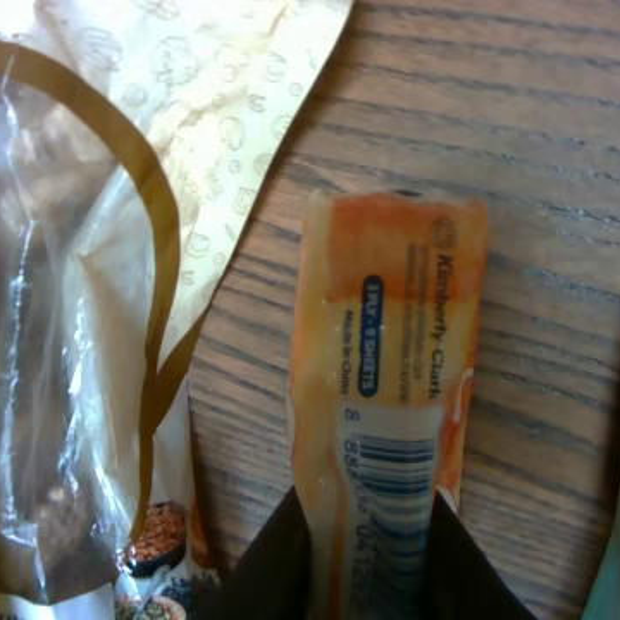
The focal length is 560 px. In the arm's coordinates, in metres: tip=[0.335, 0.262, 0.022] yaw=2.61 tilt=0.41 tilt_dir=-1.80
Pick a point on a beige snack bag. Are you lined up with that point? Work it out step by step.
Beige snack bag: at (92, 114)
Where the gripper would land: (371, 512)
Gap right in the image ~ -0.049 m
Gap up in the image ~ 0.067 m
Image right, in the arm's axes = (cos(yaw), sin(yaw)) = (cos(2.61), sin(2.61)) = (-0.862, 0.507)
Image up, in the arm's axes = (-sin(yaw), cos(yaw)) = (-0.507, -0.862)
Move = gap right * image right + gap up * image up = -0.049 * (-0.862, 0.507) + 0.067 * (-0.507, -0.862) = (0.008, -0.083) m
New position = tip + move = (0.335, 0.262) + (0.008, -0.083) = (0.343, 0.179) m
Length of the move = sqrt(0.008**2 + (-0.083)**2) = 0.083 m
Lined up (within 0.02 m)? 0.083 >= 0.02, so no
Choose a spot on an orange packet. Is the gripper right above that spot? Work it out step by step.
Orange packet: at (395, 248)
Where the gripper would land: (371, 512)
Gap right in the image ~ 0.005 m
Gap up in the image ~ 0.042 m
Image right, in the arm's axes = (cos(yaw), sin(yaw)) = (cos(2.61), sin(2.61)) = (-0.862, 0.507)
Image up, in the arm's axes = (-sin(yaw), cos(yaw)) = (-0.507, -0.862)
Move = gap right * image right + gap up * image up = 0.005 * (-0.862, 0.507) + 0.042 * (-0.507, -0.862) = (-0.026, -0.034) m
New position = tip + move = (0.335, 0.262) + (-0.026, -0.034) = (0.309, 0.228) m
Length of the move = sqrt((-0.026)**2 + (-0.034)**2) = 0.043 m
Lined up (within 0.02 m)? 0.043 >= 0.02, so no
